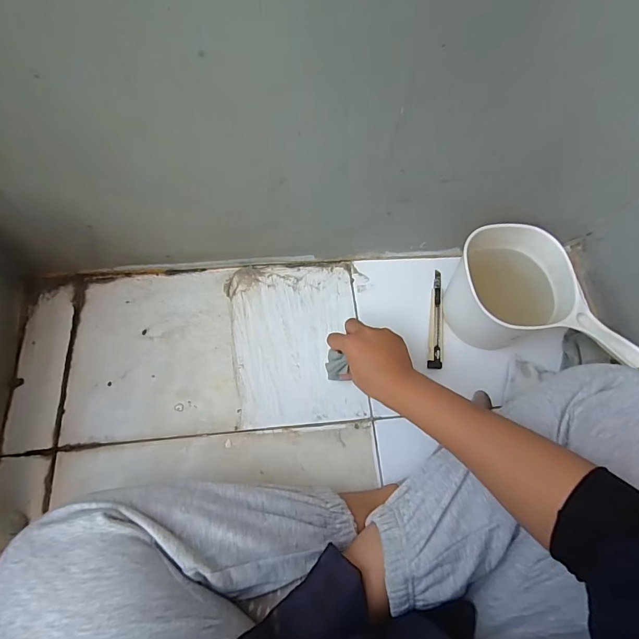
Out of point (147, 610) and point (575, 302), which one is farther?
point (575, 302)

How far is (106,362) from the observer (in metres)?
0.54

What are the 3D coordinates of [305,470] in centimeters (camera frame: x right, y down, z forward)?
(-1.8, 19.1, 49.9)

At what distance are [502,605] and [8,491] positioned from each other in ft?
1.84

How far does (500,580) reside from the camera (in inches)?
14.44

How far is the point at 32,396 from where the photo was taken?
52.3 centimetres

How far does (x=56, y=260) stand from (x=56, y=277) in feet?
0.14

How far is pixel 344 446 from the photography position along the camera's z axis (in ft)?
1.70

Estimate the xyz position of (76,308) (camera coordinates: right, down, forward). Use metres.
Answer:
(-0.351, -0.016, 0.571)

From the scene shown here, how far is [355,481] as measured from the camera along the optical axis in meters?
0.50

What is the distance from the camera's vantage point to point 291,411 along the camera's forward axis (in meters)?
0.53

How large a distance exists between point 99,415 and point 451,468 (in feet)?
1.42

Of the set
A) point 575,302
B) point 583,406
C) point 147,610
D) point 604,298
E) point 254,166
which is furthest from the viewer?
point 604,298

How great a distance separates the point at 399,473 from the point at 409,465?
16mm

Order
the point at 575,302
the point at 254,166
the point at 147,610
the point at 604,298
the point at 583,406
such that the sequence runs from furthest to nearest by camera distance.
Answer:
the point at 604,298 → the point at 575,302 → the point at 254,166 → the point at 583,406 → the point at 147,610

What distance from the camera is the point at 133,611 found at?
0.31m

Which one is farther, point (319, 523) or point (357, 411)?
point (357, 411)

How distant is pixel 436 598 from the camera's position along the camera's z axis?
0.36m

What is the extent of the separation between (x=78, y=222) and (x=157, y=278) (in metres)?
0.15

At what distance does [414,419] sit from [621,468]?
17.4 centimetres

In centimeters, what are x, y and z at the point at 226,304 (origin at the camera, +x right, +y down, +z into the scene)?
(-13.6, -2.3, 58.3)

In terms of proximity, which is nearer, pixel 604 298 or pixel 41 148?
pixel 41 148

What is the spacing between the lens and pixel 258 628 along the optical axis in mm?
343
